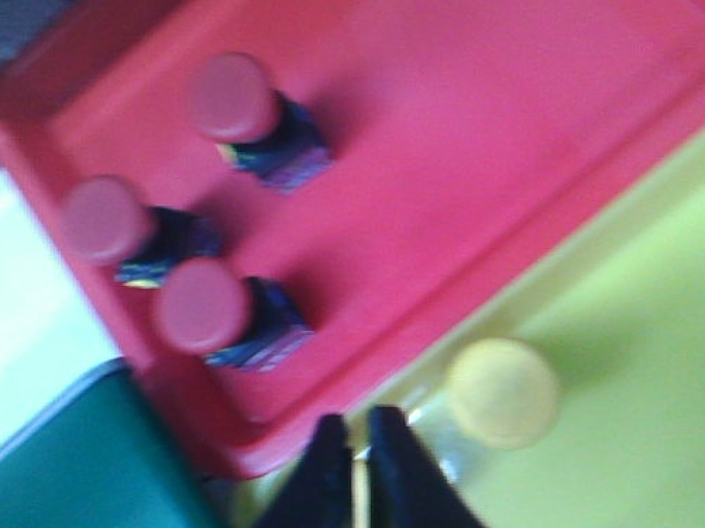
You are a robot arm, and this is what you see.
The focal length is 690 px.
In this picture, how far from the camera is the red tray located at column 501, row 121?
=> roughly 0.330 metres
The yellow tray located at column 698, row 376 and the surface at column 62, row 387: which of them is farther from the lens?
=> the surface at column 62, row 387
I need the depth offset of the surface at column 74, row 320 relative to the surface at column 592, row 359, please.
=> roughly 0.069 metres
Which object, the surface at column 181, row 328 or the surface at column 539, row 7, has more distance to the camera?
=> the surface at column 539, row 7
Could you estimate how far the surface at column 334, row 403 is from the camera?
=> roughly 0.292 metres
Estimate the camera's range to the surface at column 284, row 118.
=> roughly 0.305 metres
